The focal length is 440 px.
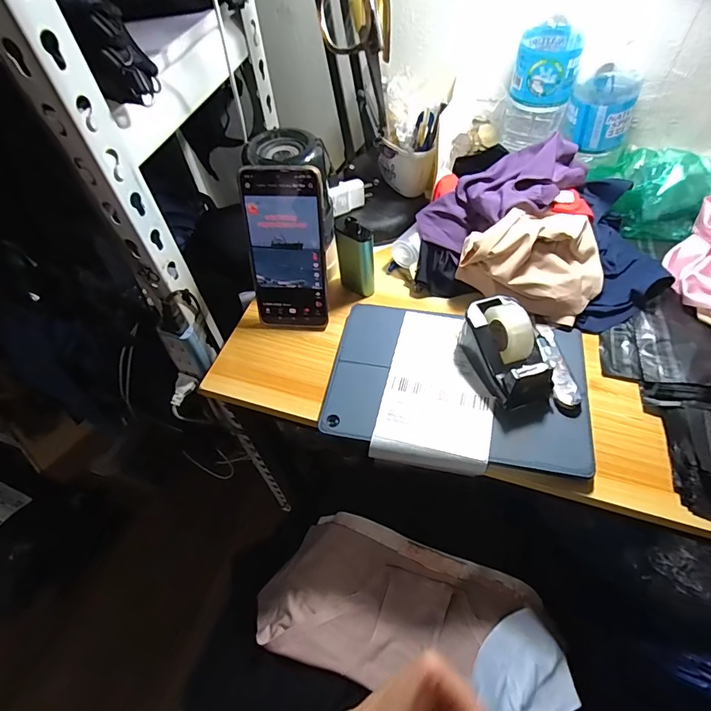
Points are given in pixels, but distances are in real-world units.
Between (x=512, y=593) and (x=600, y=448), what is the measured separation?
0.557 feet

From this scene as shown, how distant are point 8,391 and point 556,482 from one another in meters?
0.799

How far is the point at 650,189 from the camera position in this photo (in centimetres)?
46.9

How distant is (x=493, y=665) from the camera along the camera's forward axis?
14.28 inches

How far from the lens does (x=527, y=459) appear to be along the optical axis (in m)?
0.377

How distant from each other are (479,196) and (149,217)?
1.073 feet

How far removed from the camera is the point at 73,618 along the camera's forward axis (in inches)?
36.29

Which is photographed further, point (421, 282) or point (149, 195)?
point (421, 282)

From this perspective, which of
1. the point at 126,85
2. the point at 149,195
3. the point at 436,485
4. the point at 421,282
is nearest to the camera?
the point at 126,85

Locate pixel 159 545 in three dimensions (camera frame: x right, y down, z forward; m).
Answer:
(-0.458, 0.445, 1.019)

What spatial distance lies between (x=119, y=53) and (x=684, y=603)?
71.0 cm

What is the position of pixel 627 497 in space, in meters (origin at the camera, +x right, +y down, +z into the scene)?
(0.226, 0.118, 0.363)

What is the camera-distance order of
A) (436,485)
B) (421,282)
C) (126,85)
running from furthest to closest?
(436,485), (421,282), (126,85)

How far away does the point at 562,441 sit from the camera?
1.252 feet

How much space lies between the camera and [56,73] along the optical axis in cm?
28.0

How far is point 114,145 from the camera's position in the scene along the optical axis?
1.095ft

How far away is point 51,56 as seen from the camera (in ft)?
0.902

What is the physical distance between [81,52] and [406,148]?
0.314 meters

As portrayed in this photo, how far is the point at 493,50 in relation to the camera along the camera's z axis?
46.7 cm

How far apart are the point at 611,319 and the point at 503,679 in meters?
0.353

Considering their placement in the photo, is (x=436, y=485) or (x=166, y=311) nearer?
(x=166, y=311)

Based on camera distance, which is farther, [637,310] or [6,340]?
[6,340]

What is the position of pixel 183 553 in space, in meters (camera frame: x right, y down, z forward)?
(-0.409, 0.471, 1.036)
